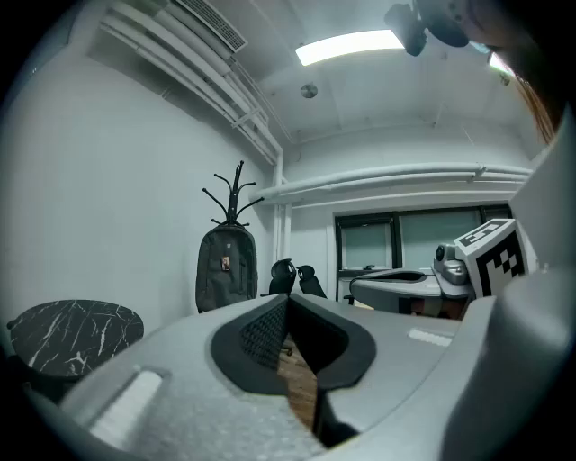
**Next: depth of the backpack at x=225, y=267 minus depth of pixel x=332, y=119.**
Looks like -116 cm.

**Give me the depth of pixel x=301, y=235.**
Around 207 cm.

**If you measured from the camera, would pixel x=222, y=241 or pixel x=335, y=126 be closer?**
Pixel x=222, y=241 is nearer the lens.

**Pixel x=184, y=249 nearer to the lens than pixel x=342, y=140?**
yep

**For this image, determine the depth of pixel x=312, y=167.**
Pixel x=312, y=167 sits about 199 cm away.

